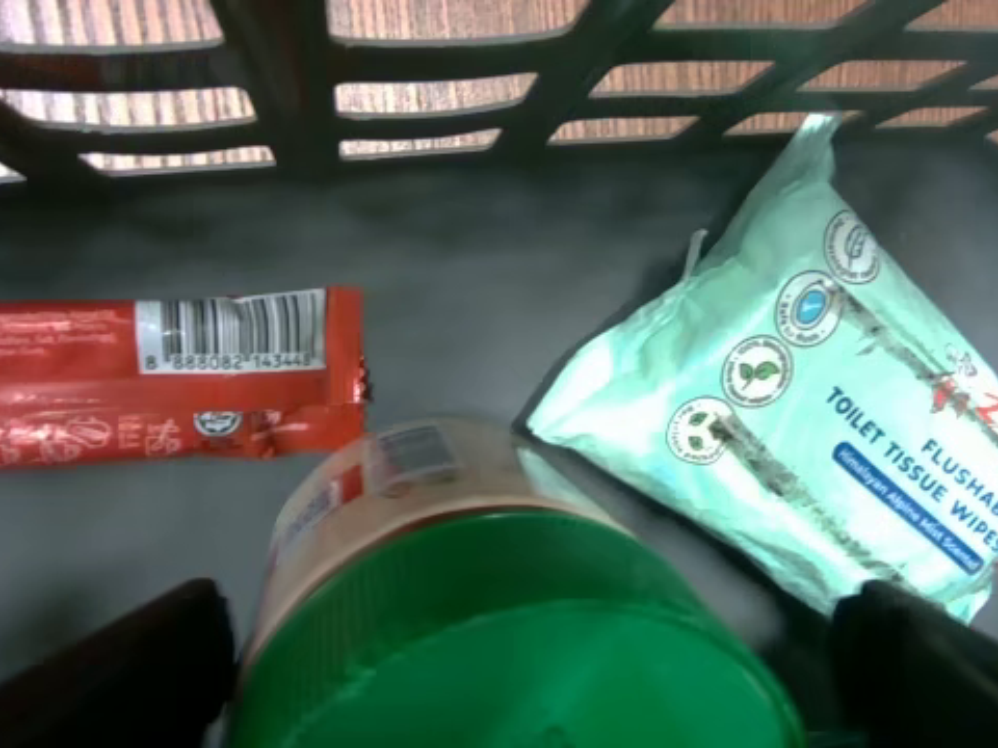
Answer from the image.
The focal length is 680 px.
Query: Check whether the barcode at (x=254, y=333) sits less than 5 centimetres away from the jaw tips.
[A] No [B] Yes
Result: [A] No
Query: What is the Euclidean distance from the gripper fingertips to the teal packet?
[A] 10.0 centimetres [B] 6.9 centimetres
Result: [B] 6.9 centimetres
Query: How far would my fingertips travel in a straight line to get to the green ribbed cap?
[A] 0.7 centimetres [B] 1.5 centimetres [C] 0.4 centimetres [D] 3.1 centimetres
Result: [D] 3.1 centimetres
